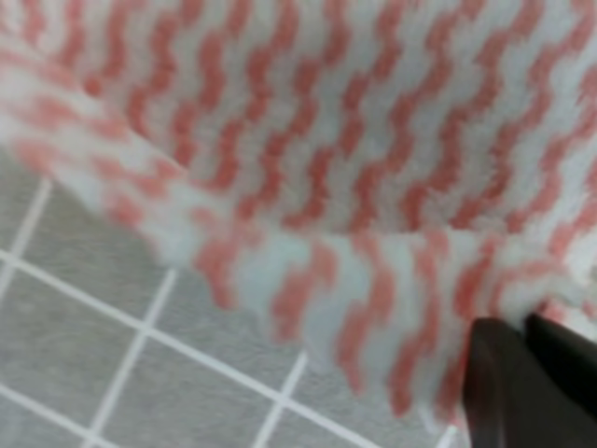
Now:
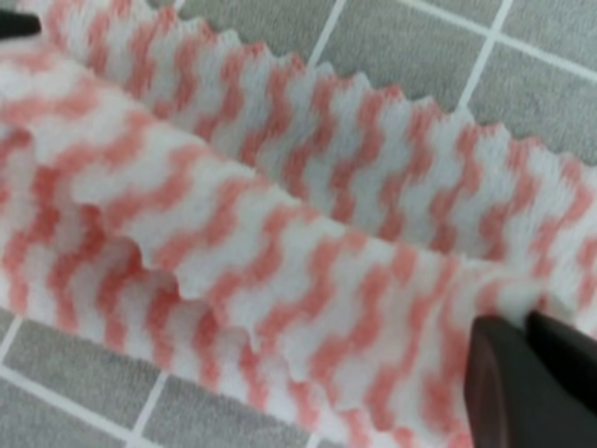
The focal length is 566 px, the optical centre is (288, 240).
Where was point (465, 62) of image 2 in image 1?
out of view
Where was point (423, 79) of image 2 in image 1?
out of view
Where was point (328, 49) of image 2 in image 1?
out of view
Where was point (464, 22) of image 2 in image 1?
out of view
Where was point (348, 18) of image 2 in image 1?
out of view
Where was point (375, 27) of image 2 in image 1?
out of view
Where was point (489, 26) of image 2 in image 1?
out of view
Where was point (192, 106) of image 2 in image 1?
out of view
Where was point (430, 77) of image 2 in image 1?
out of view
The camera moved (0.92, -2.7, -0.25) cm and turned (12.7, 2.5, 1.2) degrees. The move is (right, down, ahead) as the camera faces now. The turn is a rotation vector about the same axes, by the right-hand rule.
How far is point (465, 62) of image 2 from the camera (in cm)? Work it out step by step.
In image 1: out of view, so can't triangulate
Depth by eye ≈ 18.4 cm
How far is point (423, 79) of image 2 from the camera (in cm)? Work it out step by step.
In image 1: out of view, so can't triangulate
Depth by eye ≈ 18.4 cm
